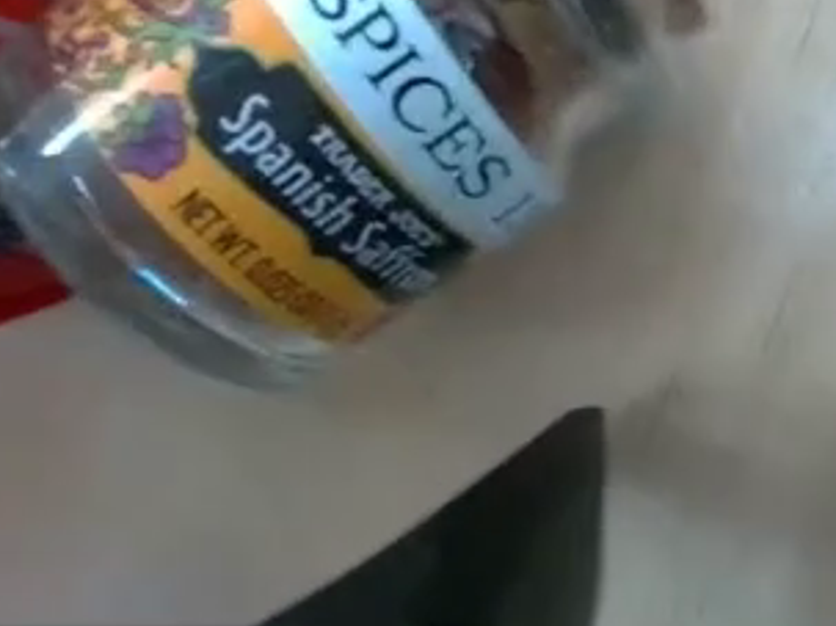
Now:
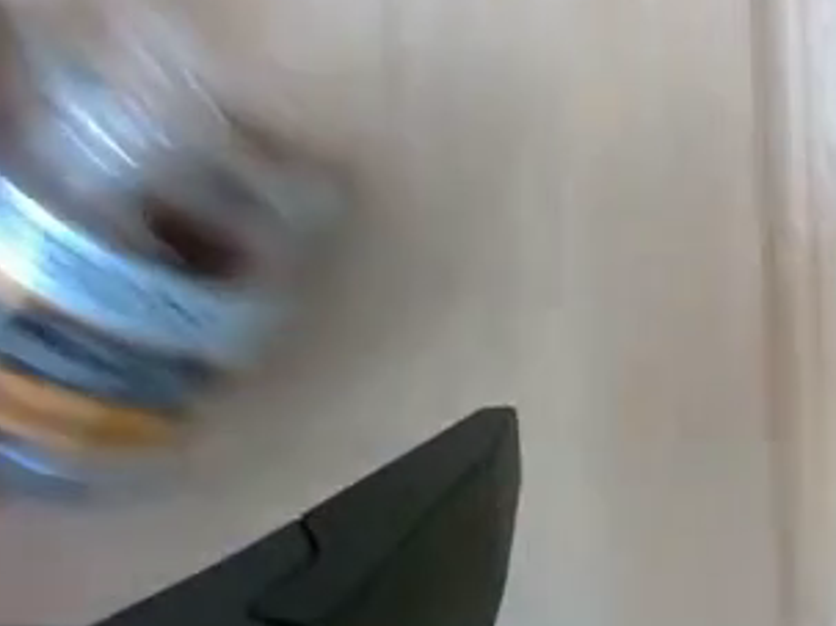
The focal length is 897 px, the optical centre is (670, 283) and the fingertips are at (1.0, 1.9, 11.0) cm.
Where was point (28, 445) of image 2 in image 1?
[180, 263]
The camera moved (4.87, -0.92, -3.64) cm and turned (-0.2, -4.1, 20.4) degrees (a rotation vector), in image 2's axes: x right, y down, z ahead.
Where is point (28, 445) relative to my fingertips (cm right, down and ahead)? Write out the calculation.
Match in image 1: (180, 263)
Lens distortion: small
Without the rotation = (180, 263) rotated by (0.2, 4.1, -20.4) degrees = (281, 416)
Shift in x = 281 - 28 = 253 px
Pixels from centre = 281 - 670 = -389 px
Depth = (focal length · move right - pixels from centre · move ahead) / shift = (897 · 4.87 - (-389) · (-3.64)) / 253 = (4368.39 - 1415.96) / 253 = 2952.43 / 253 = 11.7 cm
Right of the camera = (x - centre x) · depth / focal length = (28 - 670) · 11.7 / 897 = -8.4 cm
Down from the camera = (y - centre y) · depth / focal length = (445 - 283) · 11.7 / 897 = 2.1 cm
From the fingertips = (right, down, depth) - fingertips = (-8.4, 2.1, 11.7) - (1.0, 1.9, 11.0) = (-9.4, 0.2, 0.7) cm
Between the fingers? no
